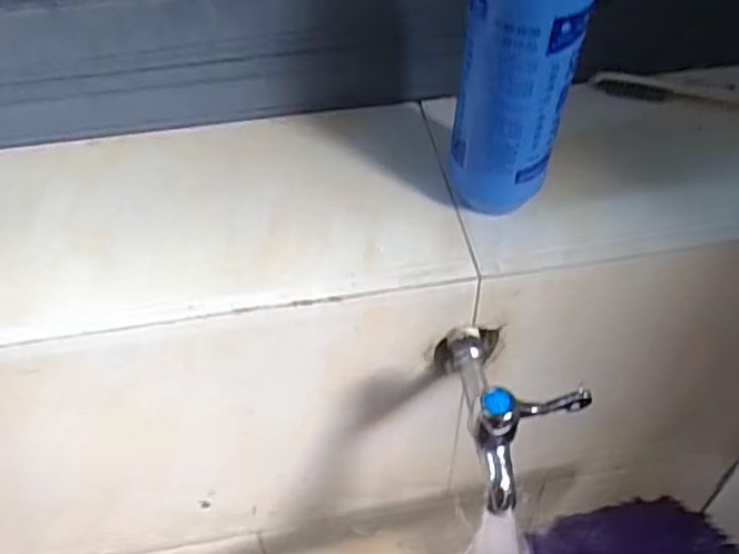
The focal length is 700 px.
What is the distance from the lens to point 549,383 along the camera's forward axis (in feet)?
1.782

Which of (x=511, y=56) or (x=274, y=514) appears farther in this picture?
(x=274, y=514)

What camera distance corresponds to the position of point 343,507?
24.92 inches

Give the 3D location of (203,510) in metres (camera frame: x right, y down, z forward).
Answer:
(-0.140, 0.196, 0.588)

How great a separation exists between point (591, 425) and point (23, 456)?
0.451 metres

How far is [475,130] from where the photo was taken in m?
0.408

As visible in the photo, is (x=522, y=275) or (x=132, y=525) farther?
(x=132, y=525)

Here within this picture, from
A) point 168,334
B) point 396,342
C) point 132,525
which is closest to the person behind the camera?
point 168,334

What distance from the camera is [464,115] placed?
1.342 ft

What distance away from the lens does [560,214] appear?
461mm

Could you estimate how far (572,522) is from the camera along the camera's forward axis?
1.845ft

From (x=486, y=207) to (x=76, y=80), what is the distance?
0.288 meters

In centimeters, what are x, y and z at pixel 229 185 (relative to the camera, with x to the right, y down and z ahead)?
(-9.4, -6.1, 47.0)

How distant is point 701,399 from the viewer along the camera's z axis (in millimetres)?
616

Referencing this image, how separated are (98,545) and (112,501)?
2.84 inches

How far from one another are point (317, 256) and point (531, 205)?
147 mm

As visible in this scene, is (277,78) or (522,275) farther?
(277,78)

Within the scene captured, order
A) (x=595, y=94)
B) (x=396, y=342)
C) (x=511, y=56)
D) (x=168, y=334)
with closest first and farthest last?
(x=511, y=56) → (x=168, y=334) → (x=396, y=342) → (x=595, y=94)

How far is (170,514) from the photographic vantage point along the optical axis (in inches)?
23.27

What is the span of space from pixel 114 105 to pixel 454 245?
25.6cm

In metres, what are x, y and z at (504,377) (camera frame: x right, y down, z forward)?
(0.100, 0.075, 0.522)

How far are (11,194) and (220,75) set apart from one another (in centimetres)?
16.4

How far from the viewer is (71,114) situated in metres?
0.492
